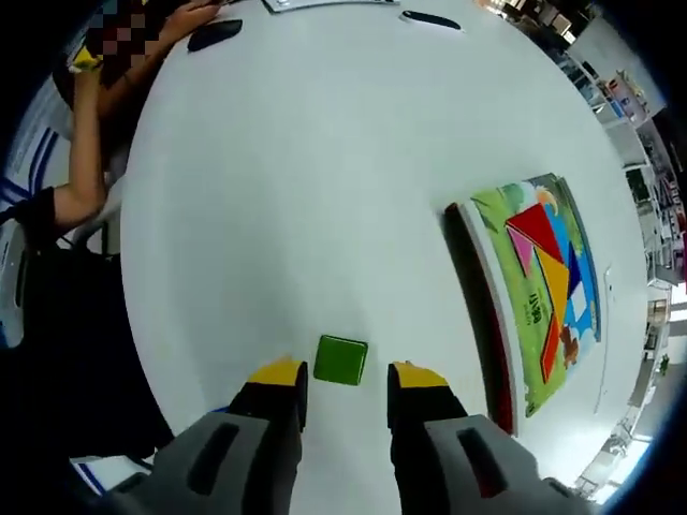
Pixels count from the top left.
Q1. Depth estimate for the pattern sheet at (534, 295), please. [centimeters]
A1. Somewhere near 13.0cm.

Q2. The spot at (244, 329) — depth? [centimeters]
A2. Around 13.9cm.

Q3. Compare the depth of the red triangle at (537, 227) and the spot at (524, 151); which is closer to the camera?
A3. Should be the red triangle at (537, 227).

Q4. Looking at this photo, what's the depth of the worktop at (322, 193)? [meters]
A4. Depth: 0.155m.

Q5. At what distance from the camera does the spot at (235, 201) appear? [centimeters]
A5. 15.1cm from the camera.

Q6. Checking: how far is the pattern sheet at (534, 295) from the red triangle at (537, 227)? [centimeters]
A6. ~5.7cm

